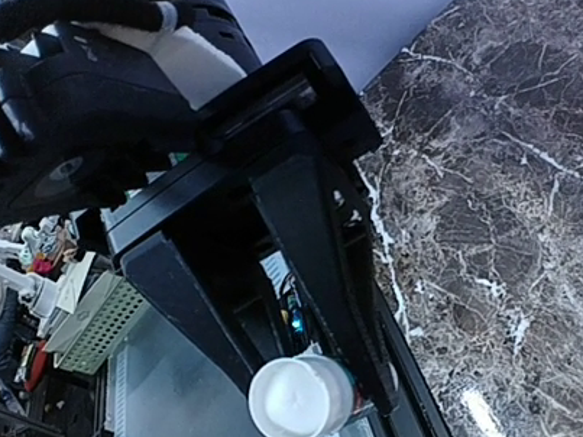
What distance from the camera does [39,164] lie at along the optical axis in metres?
0.071

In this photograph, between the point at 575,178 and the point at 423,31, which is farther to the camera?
the point at 423,31

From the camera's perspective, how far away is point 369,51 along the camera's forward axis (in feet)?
2.190

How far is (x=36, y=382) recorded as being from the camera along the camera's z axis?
2525 millimetres

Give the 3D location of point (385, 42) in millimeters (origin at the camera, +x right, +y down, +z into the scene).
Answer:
(130, -249, 662)

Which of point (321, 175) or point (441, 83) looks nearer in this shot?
point (321, 175)

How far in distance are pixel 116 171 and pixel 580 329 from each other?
300 millimetres

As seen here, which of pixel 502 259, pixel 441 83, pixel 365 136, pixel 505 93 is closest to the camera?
pixel 365 136

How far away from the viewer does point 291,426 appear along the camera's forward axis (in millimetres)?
112

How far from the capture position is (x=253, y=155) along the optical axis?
13.4 centimetres

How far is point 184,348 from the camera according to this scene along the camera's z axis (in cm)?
65.4

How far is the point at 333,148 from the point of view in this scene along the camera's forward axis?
0.508 ft

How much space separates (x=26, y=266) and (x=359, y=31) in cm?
104.3

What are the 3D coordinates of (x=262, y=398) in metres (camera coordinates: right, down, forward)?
(-0.007, 0.044, 0.117)

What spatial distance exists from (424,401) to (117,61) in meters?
0.334

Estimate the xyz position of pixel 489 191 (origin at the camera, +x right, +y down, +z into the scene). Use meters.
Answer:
(0.169, -0.025, 0.402)

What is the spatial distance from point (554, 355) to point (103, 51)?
1.027 feet

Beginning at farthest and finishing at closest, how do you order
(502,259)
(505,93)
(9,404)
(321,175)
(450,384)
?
(9,404)
(505,93)
(502,259)
(450,384)
(321,175)

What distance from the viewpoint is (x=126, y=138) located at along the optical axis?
8.6 centimetres

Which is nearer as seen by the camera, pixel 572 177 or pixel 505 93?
pixel 572 177

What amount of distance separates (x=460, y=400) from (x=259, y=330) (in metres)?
0.220

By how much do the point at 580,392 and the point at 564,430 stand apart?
26 mm

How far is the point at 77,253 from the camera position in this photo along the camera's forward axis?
84.1 centimetres
